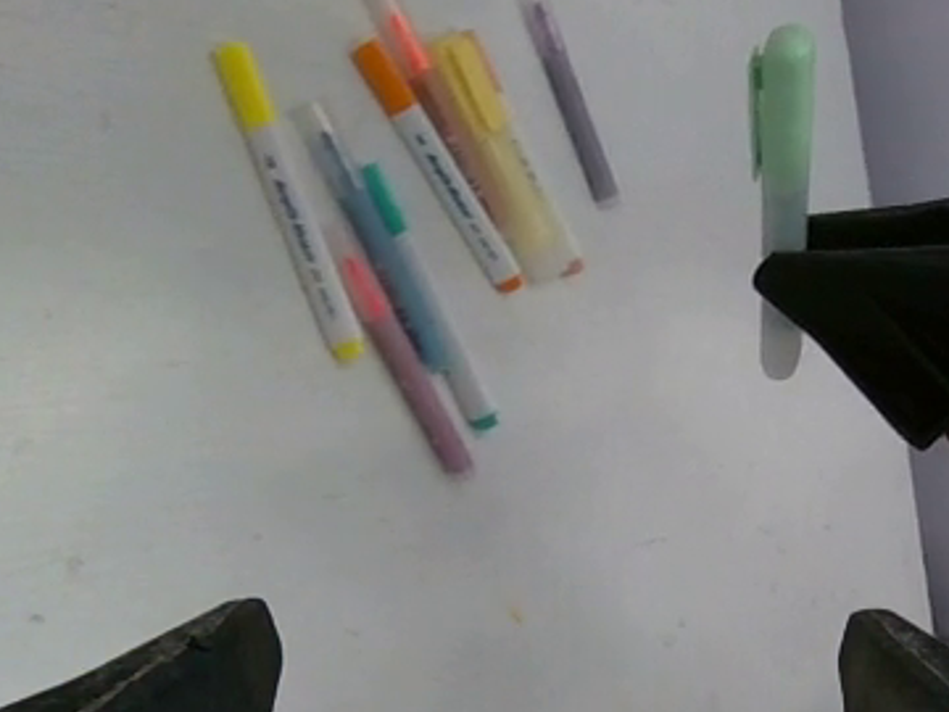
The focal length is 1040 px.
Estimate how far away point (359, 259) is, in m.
0.419
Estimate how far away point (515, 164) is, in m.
0.481
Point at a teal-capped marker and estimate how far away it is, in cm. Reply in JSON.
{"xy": [467, 388], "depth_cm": 45.8}
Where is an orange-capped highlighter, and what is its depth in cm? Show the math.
Pixel: (375, 64)
Endpoints: (362, 42), (512, 287)
Span in the image = √((512 - 362)² + (287 - 42)²) = 287 px
Real span ≈ 12.1 cm
Depth = focal length × real span / span in the image = 1040 × 12.1 / 287 = 43.8 cm
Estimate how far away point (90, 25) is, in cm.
34.6
